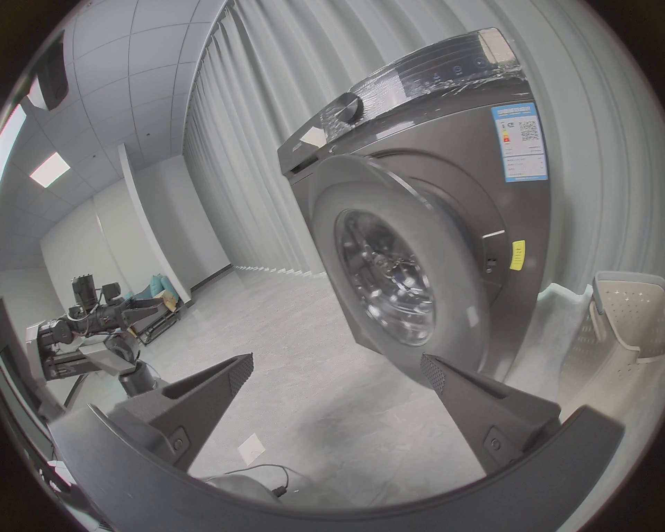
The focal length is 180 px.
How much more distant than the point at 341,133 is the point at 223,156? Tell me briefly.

Around 133.1 centimetres deeper.

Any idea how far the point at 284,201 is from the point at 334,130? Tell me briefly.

Close to 119.3 centimetres.

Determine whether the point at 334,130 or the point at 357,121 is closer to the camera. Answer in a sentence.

It's the point at 357,121.

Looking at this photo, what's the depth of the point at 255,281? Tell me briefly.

225.1 centimetres or so.

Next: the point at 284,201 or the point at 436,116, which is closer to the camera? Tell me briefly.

The point at 436,116, it seems.

